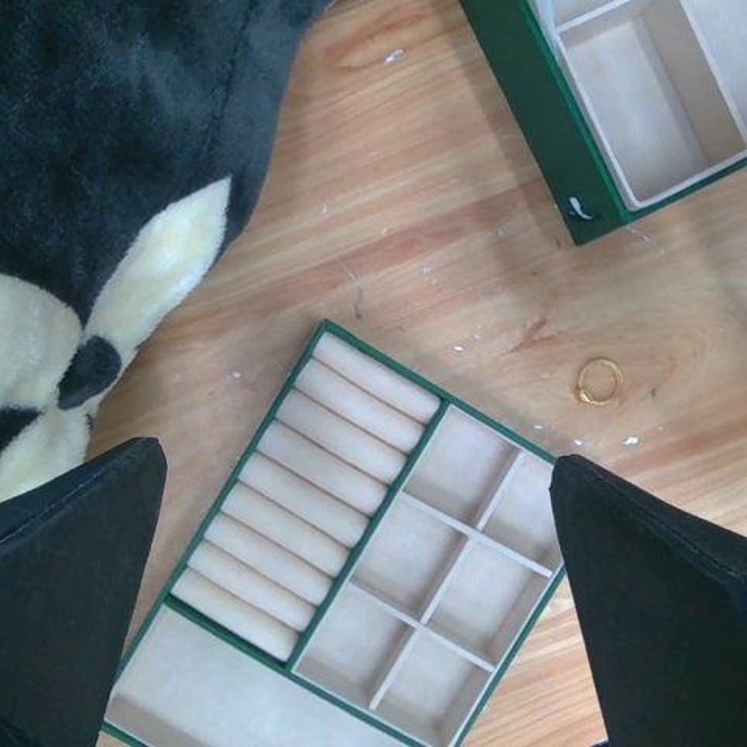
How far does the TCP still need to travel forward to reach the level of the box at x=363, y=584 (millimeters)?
47 mm.

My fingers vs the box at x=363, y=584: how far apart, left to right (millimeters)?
Right by 2 mm.

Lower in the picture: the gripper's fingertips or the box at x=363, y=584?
The box at x=363, y=584.

